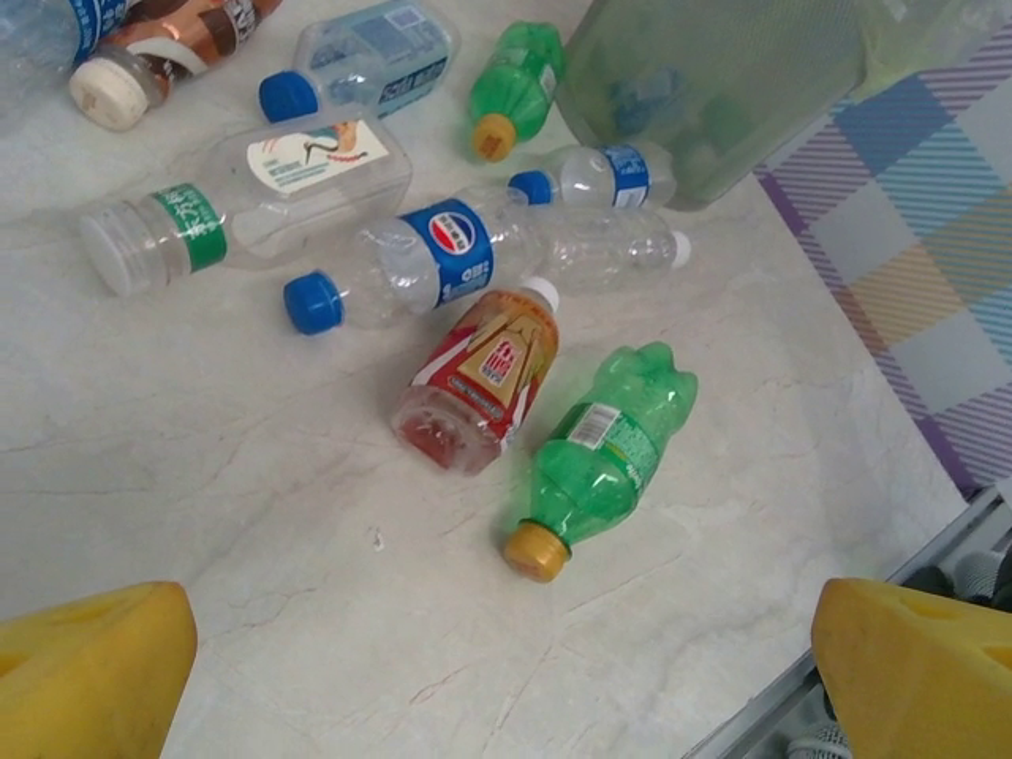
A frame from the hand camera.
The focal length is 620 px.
> In this image, is the green bottle near (598, 459) narrower than 1.1 inches?
No
> How wide is the yellow cap near (535, 552), so I know how far to open the claw? Roughly is fine. Tell me briefly.
The yellow cap near (535, 552): about 1 inch.
> the depth at the blue label near (448, 225)? Roughly is fine. Tell me briefly.
Maybe 13 inches.
> What distance is the yellow cap near (535, 552) from the camera at? Roughly is fine. Answer in a sentence.
It's about 12 inches away.
